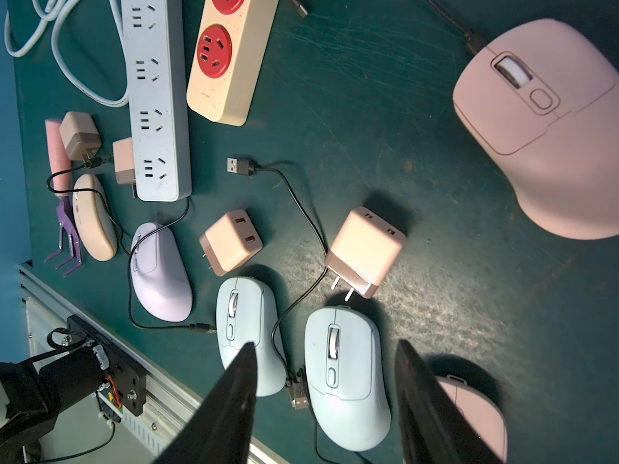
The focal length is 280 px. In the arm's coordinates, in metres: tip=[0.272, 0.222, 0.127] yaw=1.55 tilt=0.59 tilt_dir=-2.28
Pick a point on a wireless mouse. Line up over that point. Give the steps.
Wireless mouse: at (160, 280)
Where the gripper would land: (403, 266)
Offset right in the picture ≈ -0.243 m
Offset up in the picture ≈ -0.044 m
Picture right, in the arm's axes = (cos(yaw), sin(yaw)) = (cos(1.55), sin(1.55)) = (0.021, 1.000)
Picture up, in the arm's axes = (-sin(yaw), cos(yaw)) = (-1.000, 0.021)
Move = offset right × picture right + offset up × picture up = -0.243 × (0.021, 1.000) + (-0.044) × (-1.000, 0.021) = (0.039, -0.244) m
Goal = tip + move = (0.272, 0.222) + (0.039, -0.244) = (0.311, -0.022) m
Distance to move = √(0.039² + (-0.244)²) = 0.247 m
Already lined up (within 0.02 m)? 0.247 ≥ 0.02, so no
